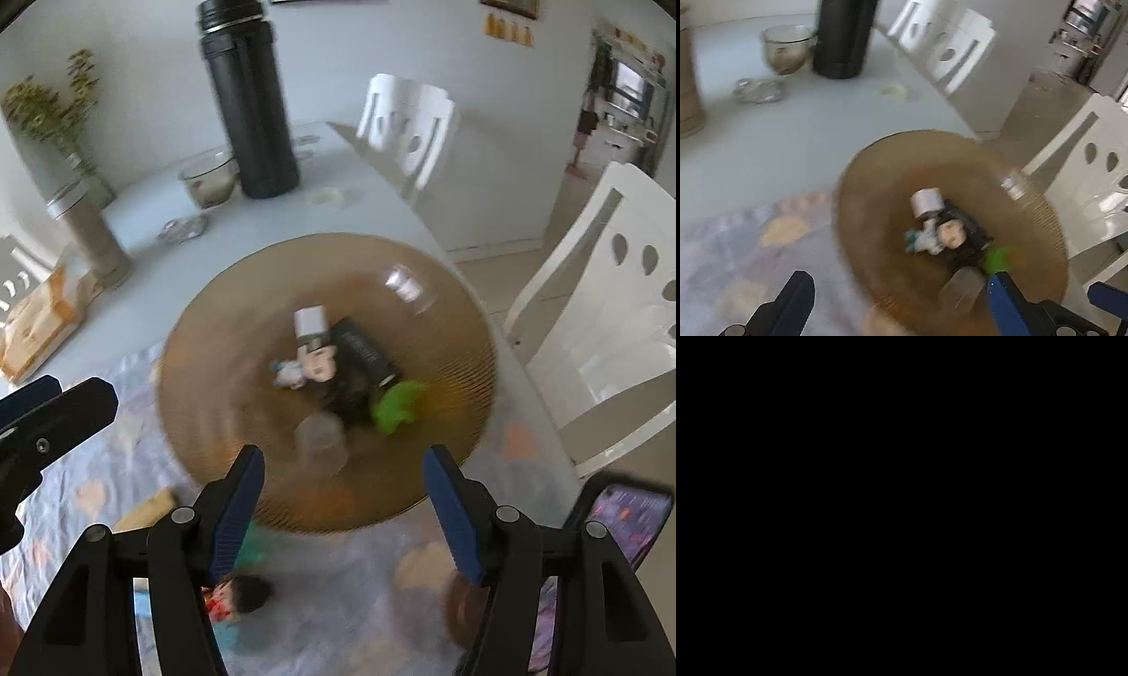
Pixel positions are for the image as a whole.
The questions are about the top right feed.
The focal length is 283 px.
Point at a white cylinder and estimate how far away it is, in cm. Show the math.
Location: (926, 202)
Edges: (911, 206), (942, 196)
Size in the image = √((942 - 911)² + (206 - 196)²) = 33 px
Actual size ≈ 3.9 cm
Depth = focal length · actual size / size in the image = 283 · 3.9 / 33 = 33.4 cm
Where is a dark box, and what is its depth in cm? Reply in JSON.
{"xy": [970, 234], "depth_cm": 34.2}
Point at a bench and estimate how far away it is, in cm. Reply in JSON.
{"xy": [754, 151], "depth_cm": 35.5}
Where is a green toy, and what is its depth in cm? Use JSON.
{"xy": [998, 259], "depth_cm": 31.4}
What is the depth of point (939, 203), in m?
0.339
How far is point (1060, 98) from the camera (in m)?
3.031
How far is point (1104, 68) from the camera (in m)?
3.410
